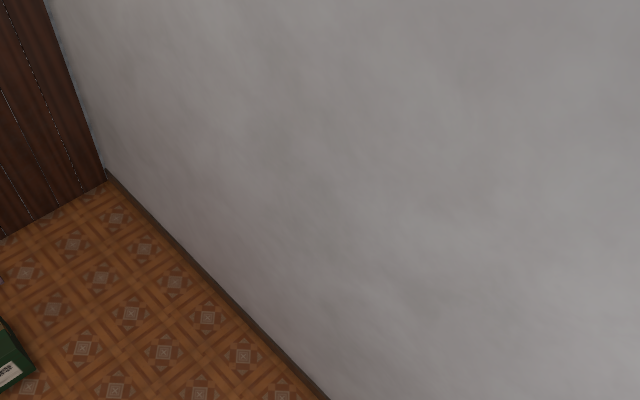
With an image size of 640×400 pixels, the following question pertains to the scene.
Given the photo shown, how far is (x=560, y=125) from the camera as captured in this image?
2.211 feet

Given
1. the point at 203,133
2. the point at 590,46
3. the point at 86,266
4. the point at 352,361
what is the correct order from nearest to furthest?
the point at 590,46
the point at 203,133
the point at 352,361
the point at 86,266

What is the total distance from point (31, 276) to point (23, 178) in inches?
17.15

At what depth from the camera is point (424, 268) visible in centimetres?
106.9

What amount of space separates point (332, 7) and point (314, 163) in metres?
0.386

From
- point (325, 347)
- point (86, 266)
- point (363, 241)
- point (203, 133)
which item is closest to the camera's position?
point (363, 241)

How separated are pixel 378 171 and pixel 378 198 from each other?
7.2 centimetres

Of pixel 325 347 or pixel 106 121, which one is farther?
pixel 106 121

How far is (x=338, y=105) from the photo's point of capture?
0.983m

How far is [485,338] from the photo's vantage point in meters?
1.047

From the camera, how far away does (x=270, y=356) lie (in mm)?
2149

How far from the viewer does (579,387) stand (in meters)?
0.922

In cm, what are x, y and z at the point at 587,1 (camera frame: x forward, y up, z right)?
(57.0, 22.2, 29.9)

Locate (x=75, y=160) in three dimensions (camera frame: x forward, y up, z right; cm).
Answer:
(239.6, 18.5, -114.8)

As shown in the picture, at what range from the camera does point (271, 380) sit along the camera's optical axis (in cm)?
208.8

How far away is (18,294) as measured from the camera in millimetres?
2210

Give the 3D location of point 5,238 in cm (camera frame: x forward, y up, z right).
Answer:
(237.1, -17.9, -146.1)

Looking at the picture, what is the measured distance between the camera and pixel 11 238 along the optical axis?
2374 mm

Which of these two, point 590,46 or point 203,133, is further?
point 203,133

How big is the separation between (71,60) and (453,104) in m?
1.786

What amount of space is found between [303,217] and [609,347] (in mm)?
749

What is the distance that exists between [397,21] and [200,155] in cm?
98.1

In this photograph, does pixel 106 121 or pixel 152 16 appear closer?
pixel 152 16
